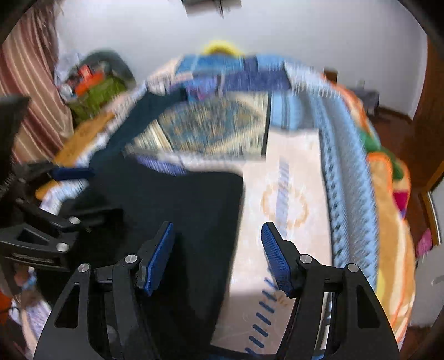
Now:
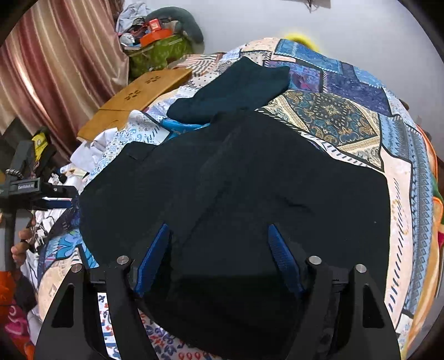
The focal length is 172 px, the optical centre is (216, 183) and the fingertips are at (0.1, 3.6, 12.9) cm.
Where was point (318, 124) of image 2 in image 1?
[185, 138]
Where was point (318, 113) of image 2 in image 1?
[187, 127]
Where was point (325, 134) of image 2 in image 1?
[191, 145]
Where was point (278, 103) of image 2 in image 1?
[151, 131]
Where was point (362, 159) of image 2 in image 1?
[231, 152]
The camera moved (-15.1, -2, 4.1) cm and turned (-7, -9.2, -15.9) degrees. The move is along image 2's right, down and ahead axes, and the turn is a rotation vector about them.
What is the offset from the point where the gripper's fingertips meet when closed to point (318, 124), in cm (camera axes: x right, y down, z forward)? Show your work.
Match in image 1: (185, 138)
Lens distortion: too large to triangulate
Estimated depth ≈ 23.6 cm
Right of the camera ≈ 16.9 cm
Down from the camera ≈ -9.8 cm
From the fingertips = (right, down, depth) − fingertips = (16.9, -9.8, 23.6) − (0.1, 3.6, 12.9) = (16.8, -13.4, 10.7) cm
Would the fingertips close on that exact spot? no
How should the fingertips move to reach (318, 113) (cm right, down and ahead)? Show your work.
Match in image 1: (187, 127)
Lens distortion: too large to triangulate
Estimated depth ≈ 24.7 cm
Right of the camera ≈ 18.0 cm
Down from the camera ≈ -12.5 cm
From the fingertips = (right, down, depth) − fingertips = (18.0, -12.5, 24.7) − (0.1, 3.6, 12.9) = (17.9, -16.1, 11.8) cm
Would the fingertips close on that exact spot? no
